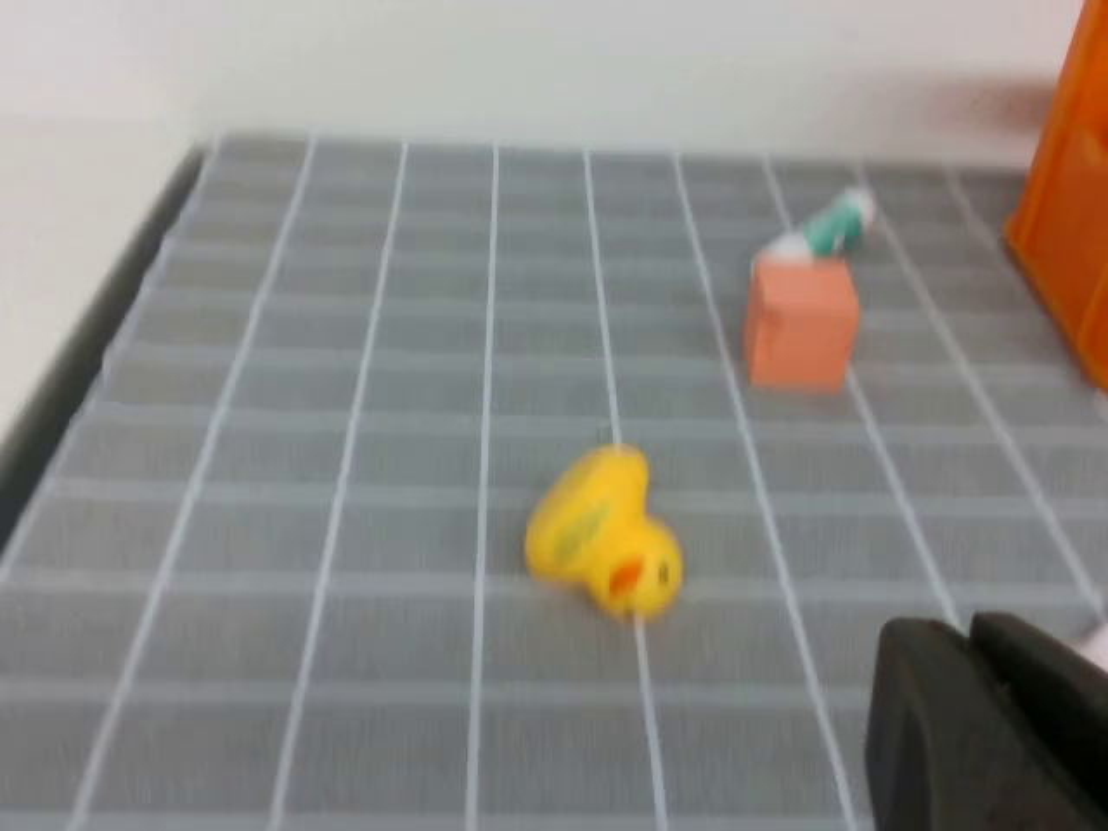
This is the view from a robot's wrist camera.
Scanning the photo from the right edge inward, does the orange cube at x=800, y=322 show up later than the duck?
no

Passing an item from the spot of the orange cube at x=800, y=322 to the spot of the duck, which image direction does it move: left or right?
left

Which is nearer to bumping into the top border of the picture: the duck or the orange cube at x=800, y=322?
the orange cube

